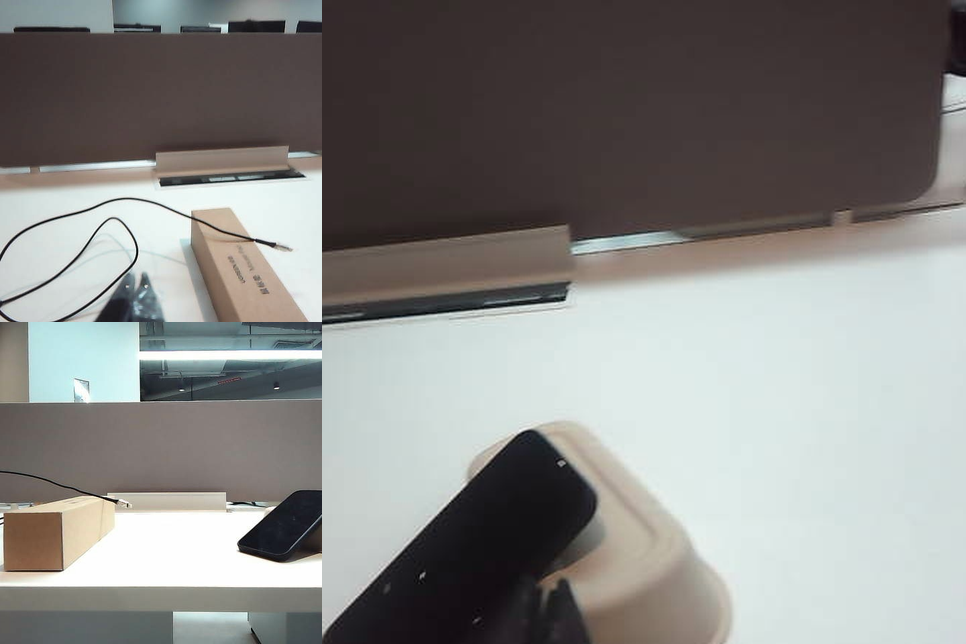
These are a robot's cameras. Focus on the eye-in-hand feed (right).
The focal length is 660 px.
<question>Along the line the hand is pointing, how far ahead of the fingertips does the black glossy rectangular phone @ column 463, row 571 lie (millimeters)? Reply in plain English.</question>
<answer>To be level with the black glossy rectangular phone @ column 463, row 571, the gripper must still advance 152 mm.</answer>
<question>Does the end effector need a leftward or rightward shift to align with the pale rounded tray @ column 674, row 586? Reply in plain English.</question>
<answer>The lateral correction needed for the pale rounded tray @ column 674, row 586 is to the right.</answer>
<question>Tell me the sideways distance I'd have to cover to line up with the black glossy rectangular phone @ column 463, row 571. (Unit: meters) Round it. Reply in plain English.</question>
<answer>The left/right gap between the gripper fingers and the black glossy rectangular phone @ column 463, row 571 measures 0.06 m left.</answer>
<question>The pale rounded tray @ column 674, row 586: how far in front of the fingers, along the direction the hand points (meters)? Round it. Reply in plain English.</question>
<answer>Counting only the direction the gripper points, the pale rounded tray @ column 674, row 586 is ahead of the jaw tips by 0.15 m.</answer>
